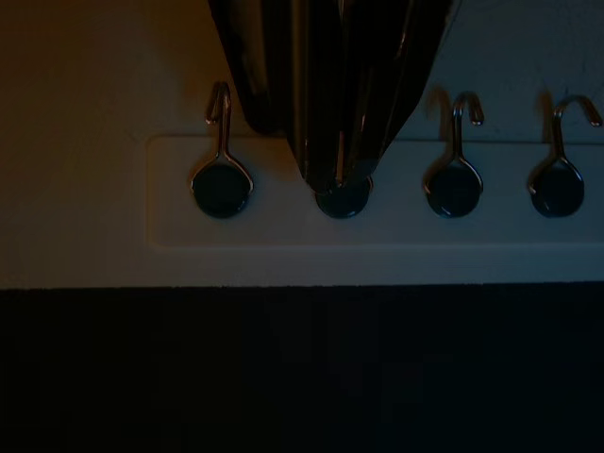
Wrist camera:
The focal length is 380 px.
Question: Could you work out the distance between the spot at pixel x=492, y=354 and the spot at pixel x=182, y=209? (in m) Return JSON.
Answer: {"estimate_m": 0.127}

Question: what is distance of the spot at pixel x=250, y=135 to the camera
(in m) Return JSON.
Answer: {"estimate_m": 0.128}

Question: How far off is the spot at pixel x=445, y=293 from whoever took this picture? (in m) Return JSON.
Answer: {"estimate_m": 0.139}

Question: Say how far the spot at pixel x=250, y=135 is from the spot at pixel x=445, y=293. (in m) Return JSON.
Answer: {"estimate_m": 0.091}

